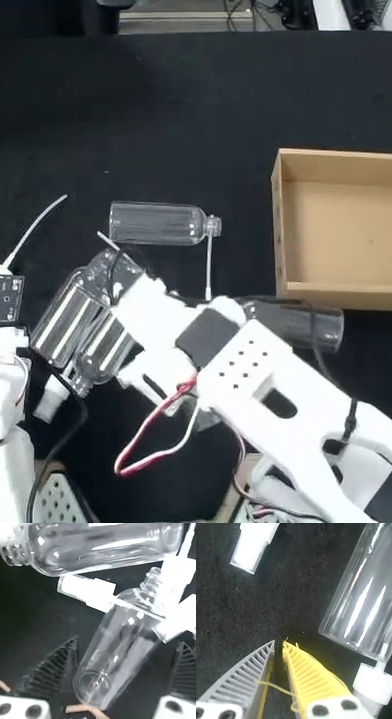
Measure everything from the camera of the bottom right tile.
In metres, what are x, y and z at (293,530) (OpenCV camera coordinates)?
(0.000, -0.067, 0.138)

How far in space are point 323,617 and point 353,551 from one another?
0.051m

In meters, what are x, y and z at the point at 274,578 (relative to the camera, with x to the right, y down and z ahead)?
(-0.014, -0.032, 0.139)

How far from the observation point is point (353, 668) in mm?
127

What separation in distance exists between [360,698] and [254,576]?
11.1 centimetres

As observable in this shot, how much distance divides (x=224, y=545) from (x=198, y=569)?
0.029m

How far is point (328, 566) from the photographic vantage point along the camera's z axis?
0.435ft

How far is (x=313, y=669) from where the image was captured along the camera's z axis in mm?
100

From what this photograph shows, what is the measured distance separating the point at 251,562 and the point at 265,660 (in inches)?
2.73

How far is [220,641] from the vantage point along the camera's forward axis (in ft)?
0.475

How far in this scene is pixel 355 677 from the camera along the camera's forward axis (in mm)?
122

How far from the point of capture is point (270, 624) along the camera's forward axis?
138 mm

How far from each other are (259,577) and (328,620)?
2.43 inches

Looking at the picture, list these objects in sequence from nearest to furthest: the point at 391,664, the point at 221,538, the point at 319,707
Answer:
the point at 319,707 → the point at 391,664 → the point at 221,538

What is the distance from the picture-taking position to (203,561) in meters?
0.150

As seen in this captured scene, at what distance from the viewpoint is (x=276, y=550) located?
0.140 m

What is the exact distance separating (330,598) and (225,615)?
3.17 inches

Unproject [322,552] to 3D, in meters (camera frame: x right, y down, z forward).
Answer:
(0.021, -0.050, 0.134)

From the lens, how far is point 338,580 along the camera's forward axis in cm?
13.1

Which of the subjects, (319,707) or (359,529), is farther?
(359,529)

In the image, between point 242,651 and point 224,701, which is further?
point 242,651

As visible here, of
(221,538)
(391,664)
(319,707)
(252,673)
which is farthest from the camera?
(221,538)
